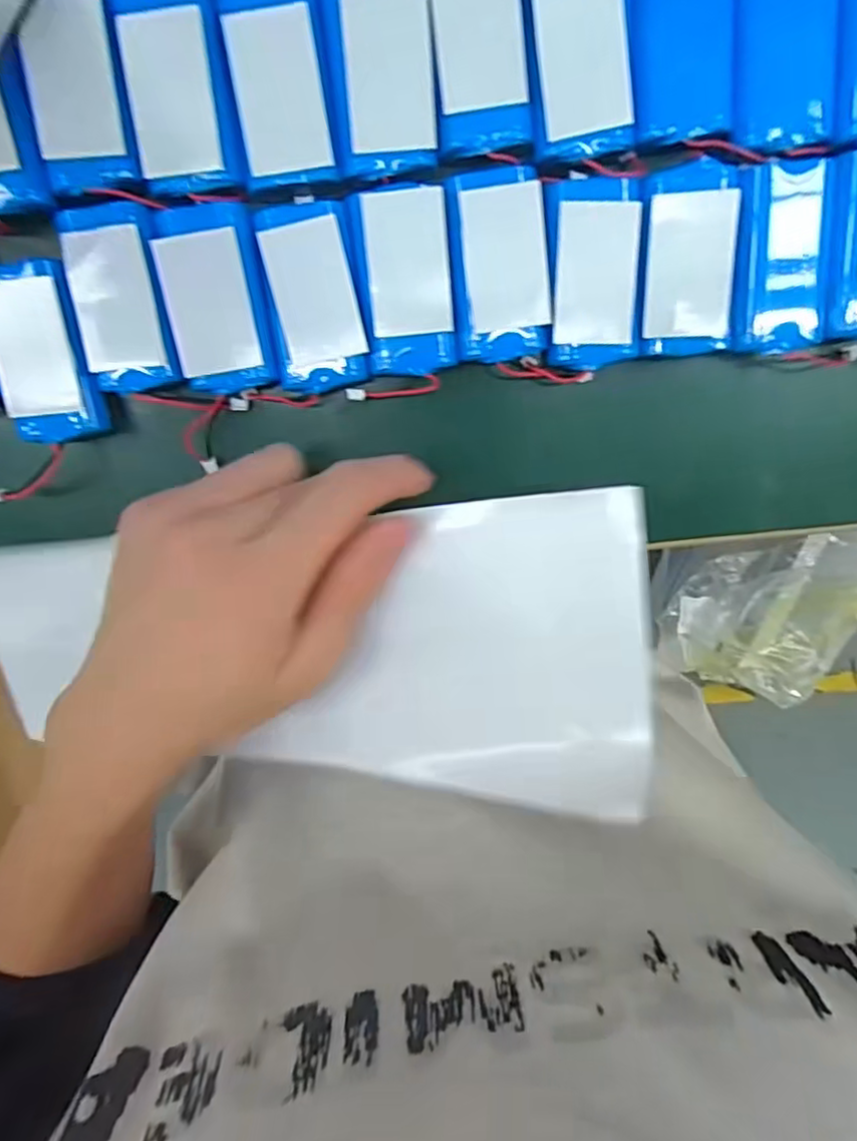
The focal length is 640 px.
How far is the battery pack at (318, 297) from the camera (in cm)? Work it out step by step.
Edges: (296, 205), (330, 391)
Actual size ≈ 7.3 cm
Size in the image = √((330 − 296)² + (391 − 205)²) = 189 px
Distance from the camera = focal length × actual size / size in the image = 640 × 7.3 / 189 = 24.7 cm
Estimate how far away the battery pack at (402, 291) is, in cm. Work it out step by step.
Edges: (397, 185), (414, 376)
Actual size ≈ 7.5 cm
Size in the image = √((414 − 397)² + (376 − 185)²) = 192 px
Distance from the camera = focal length × actual size / size in the image = 640 × 7.5 / 192 = 25.0 cm
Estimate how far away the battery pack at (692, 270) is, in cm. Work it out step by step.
Edges: (696, 161), (687, 355)
Actual size ≈ 7.5 cm
Size in the image = √((696 − 687)² + (355 − 161)²) = 194 px
Distance from the camera = focal length × actual size / size in the image = 640 × 7.5 / 194 = 24.7 cm
